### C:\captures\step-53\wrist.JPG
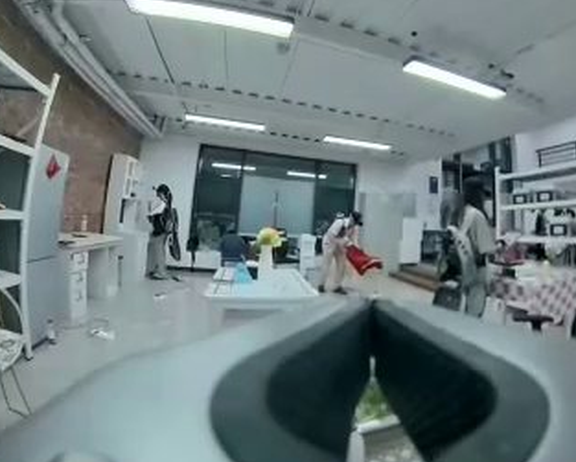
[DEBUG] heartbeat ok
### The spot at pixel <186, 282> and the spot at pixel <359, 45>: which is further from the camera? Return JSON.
{"value": "spot at pixel <186, 282>"}

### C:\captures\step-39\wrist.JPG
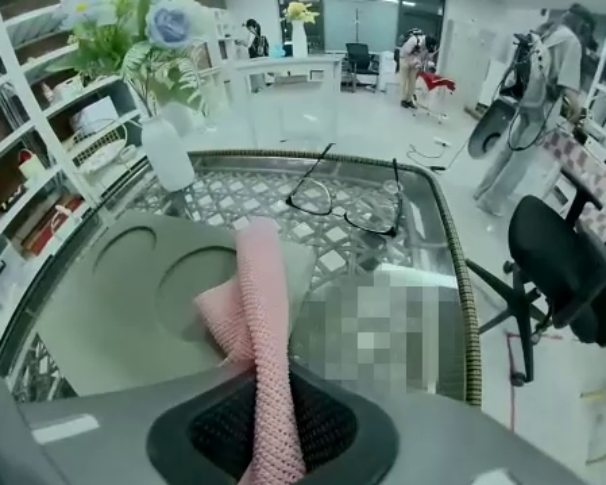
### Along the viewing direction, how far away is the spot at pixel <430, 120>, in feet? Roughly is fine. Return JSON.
{"value_ft": 8}

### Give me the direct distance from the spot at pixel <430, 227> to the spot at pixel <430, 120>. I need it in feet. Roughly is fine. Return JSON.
{"value_ft": 11}

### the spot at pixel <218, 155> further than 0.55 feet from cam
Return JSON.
{"value": true}

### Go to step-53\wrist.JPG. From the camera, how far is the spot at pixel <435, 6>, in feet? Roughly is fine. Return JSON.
{"value_ft": 5}

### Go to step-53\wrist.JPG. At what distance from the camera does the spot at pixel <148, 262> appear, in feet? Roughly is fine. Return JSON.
{"value_ft": 16}

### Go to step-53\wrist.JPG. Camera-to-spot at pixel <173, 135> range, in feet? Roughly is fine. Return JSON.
{"value_ft": 17}

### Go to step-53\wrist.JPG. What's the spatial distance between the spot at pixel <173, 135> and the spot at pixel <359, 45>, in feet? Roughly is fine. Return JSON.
{"value_ft": 14}

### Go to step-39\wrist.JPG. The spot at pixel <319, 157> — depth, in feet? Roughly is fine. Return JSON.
{"value_ft": 1}

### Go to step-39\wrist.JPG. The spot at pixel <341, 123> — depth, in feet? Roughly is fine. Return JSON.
{"value_ft": 8}

